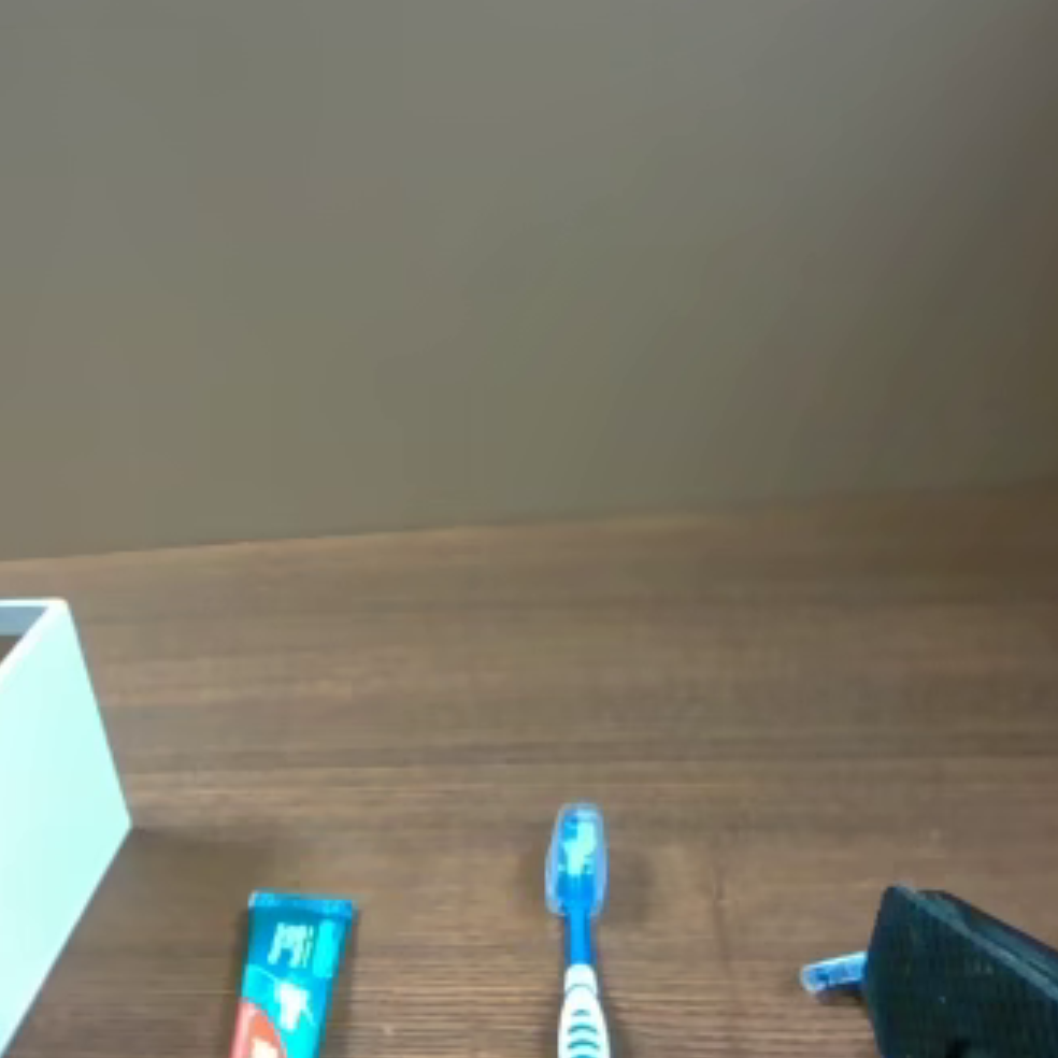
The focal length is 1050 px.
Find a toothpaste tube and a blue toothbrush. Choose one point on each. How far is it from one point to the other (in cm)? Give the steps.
Toothpaste tube: pixel (298, 924), depth: about 33.6 cm
Blue toothbrush: pixel (578, 827), depth: about 34.4 cm
Difference in the image plane: about 9.6 cm
Depth difference = 34.4 - 33.6 = 0.8 cm
Straight-line distance = sqrt(difference in the image plane^2 + depth difference^2) = sqrt(9.6^2 + 0.8^2) = 9.6 cm
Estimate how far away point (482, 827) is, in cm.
38.4
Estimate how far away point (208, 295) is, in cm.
57.5
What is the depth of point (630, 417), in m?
0.591
